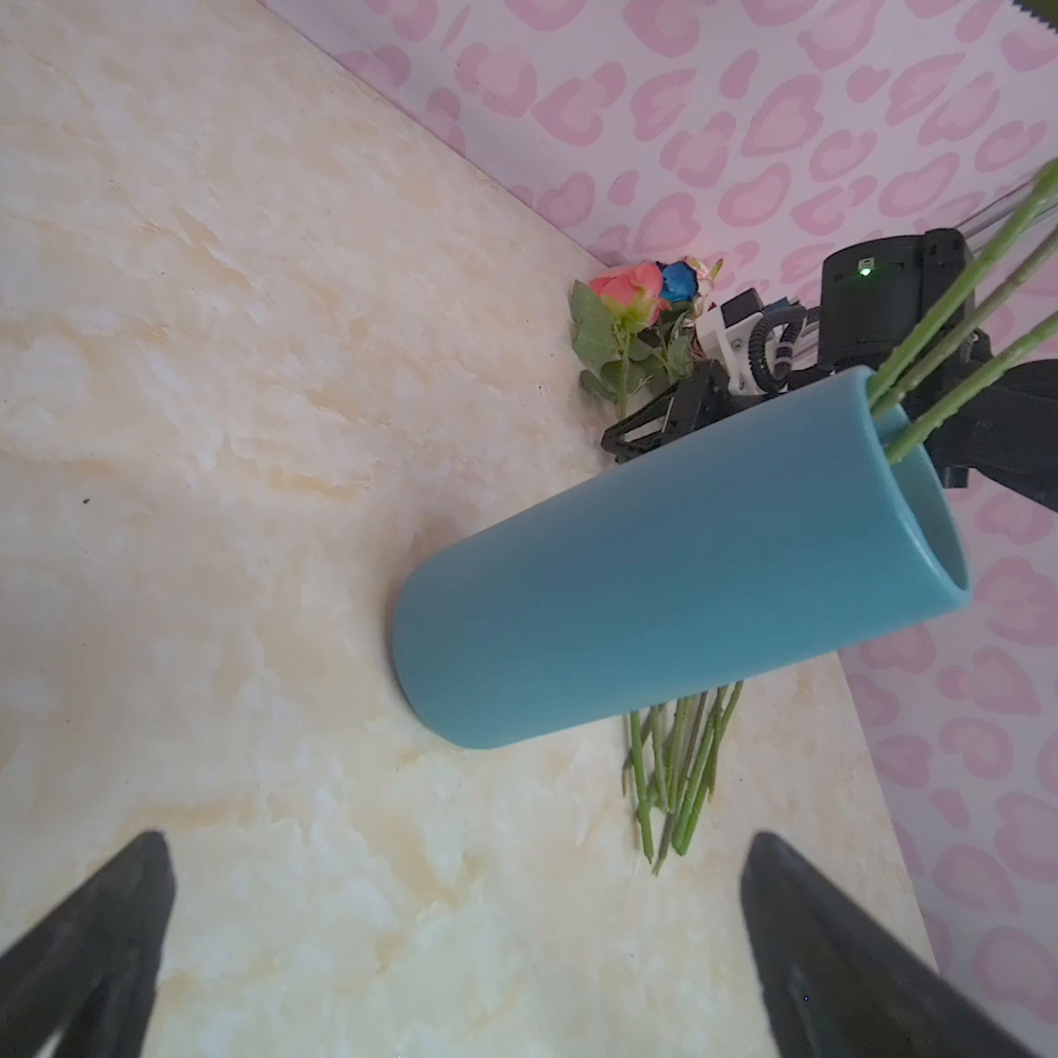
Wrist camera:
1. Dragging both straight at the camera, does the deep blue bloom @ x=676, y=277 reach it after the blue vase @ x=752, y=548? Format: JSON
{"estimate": "yes"}
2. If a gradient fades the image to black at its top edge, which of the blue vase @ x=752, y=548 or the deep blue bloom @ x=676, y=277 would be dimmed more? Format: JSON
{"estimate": "the deep blue bloom"}
